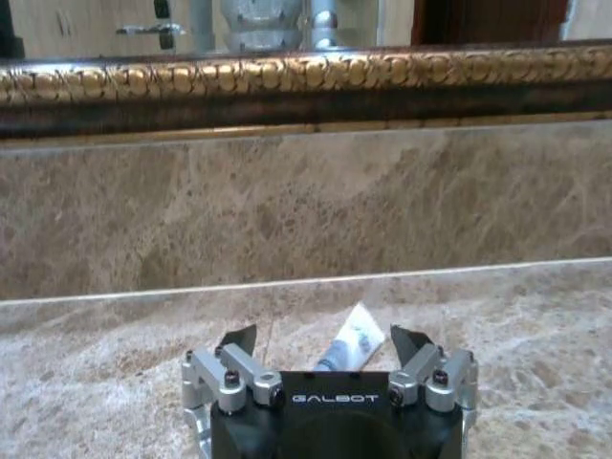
Operator: Quick one: how much further out is point (242, 158) than point (264, 412)?
Robot: ~7.7 inches
Operator: depth of point (57, 229)
Robot: ~12.6 inches
Operator: What depth does the camera see the marble backsplash at (306, 211) at?
Robot: ~13.1 inches
Operator: Give the depth of point (270, 89) relative to the camera.
Robot: ~11.3 inches
Operator: Work out how far point (485, 221) is from the camera's viewpoint.
Robot: ~13.7 inches
Operator: Depth of point (163, 286) from the viewer?
Robot: ~13.6 inches
Operator: Estimate, in the real 3D scene, the distance from point (242, 158) to the marble backsplash at (306, 211).
Robot: ~3.1 inches
Operator: How far into the scene is point (202, 302), counting from the camera?
Robot: ~13.0 inches
